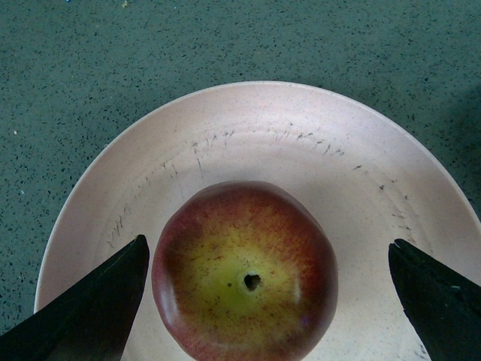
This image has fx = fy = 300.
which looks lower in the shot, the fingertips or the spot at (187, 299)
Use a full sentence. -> In the shot, the spot at (187, 299) appears lower than the fingertips.
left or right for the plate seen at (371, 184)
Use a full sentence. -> Aligning the TCP with the plate requires a shift to the right.
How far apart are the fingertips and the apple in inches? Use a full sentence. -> The apple is located 0.4 inches from the end effector's fingertips.
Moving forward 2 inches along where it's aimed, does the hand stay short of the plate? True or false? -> true
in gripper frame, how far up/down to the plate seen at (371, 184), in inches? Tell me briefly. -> You'd move 0.8 inches down.
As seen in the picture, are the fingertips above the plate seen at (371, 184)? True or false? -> False.
